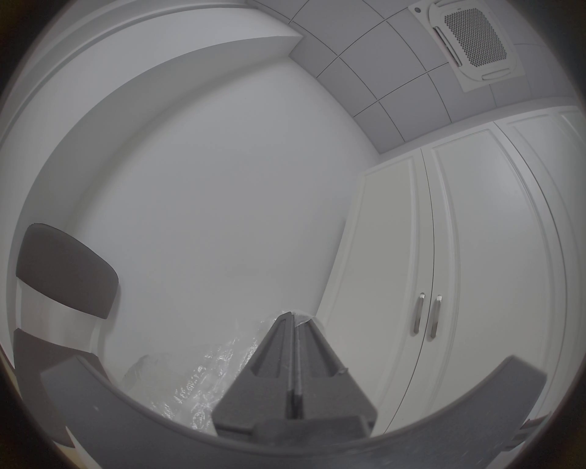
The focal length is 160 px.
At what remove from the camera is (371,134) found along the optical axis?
160.4 cm

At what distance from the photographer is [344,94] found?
1327mm

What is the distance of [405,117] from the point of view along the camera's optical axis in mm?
1225

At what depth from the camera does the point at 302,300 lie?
812 mm

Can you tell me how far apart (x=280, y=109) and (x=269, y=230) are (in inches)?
34.01

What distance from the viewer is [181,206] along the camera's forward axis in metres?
0.543

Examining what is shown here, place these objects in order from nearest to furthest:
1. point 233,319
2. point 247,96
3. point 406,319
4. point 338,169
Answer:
point 406,319 < point 233,319 < point 247,96 < point 338,169

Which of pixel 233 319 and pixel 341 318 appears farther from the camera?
pixel 233 319

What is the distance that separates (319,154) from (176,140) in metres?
0.888

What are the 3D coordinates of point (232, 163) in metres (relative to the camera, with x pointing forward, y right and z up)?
(0.688, -0.287, 0.340)

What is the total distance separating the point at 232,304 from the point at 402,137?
225.8 centimetres

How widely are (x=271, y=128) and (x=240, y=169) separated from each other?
0.378 metres

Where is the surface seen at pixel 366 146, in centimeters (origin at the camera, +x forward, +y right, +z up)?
(153.0, 82.0, 99.1)

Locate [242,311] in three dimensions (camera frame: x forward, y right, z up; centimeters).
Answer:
(63.1, -22.2, -33.5)

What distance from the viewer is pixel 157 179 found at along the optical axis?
49.3 centimetres

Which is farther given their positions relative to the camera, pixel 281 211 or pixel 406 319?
pixel 281 211

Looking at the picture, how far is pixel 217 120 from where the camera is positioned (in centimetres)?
65.9

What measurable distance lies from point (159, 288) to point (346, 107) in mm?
2230

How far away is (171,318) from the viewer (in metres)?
0.469

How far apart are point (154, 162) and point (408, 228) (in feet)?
3.316

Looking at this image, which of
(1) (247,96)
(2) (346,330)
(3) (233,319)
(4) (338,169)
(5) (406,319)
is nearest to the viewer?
(5) (406,319)

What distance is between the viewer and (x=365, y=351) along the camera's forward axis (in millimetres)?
366

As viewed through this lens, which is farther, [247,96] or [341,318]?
[247,96]
